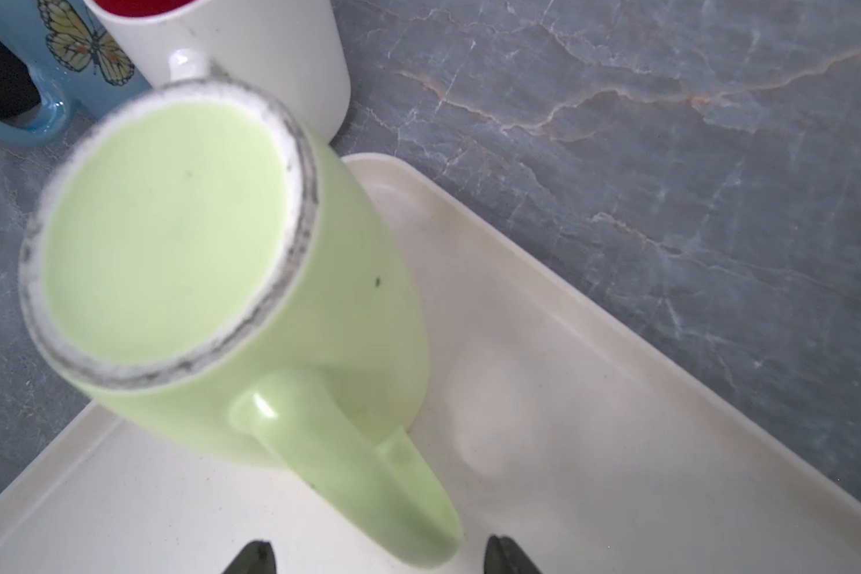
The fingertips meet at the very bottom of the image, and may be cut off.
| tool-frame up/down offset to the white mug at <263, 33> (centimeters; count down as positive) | -12 |
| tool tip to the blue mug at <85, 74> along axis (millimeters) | 171 |
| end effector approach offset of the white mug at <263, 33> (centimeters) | 10 |
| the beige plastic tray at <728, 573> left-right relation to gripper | right |
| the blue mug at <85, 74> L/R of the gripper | left |
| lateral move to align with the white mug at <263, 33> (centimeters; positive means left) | 4 |
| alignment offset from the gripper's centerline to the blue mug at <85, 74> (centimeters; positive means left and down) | [15, -11] |
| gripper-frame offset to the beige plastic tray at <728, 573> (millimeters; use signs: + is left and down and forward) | [-109, 28, 16] |
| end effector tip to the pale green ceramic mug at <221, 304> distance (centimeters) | 7 |
